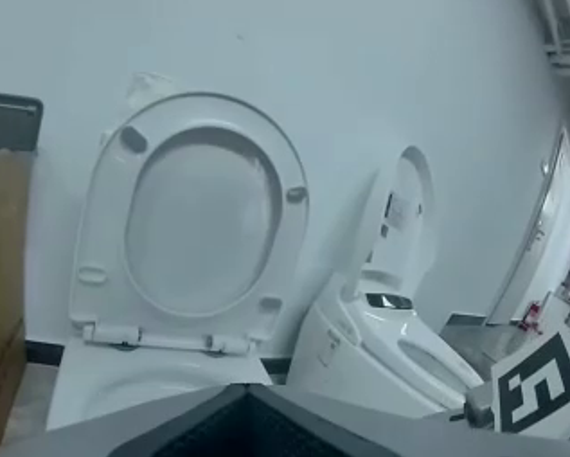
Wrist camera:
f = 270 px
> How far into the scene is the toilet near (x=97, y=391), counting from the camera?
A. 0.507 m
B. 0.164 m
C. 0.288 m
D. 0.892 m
C
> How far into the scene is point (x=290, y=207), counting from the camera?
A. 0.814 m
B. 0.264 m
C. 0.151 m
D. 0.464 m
D
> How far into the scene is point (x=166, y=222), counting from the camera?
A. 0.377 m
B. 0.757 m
A
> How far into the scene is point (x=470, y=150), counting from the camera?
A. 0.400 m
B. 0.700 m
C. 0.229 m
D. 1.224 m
D
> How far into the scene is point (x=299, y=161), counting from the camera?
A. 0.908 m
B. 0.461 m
B
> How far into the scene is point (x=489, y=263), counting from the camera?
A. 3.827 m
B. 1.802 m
B
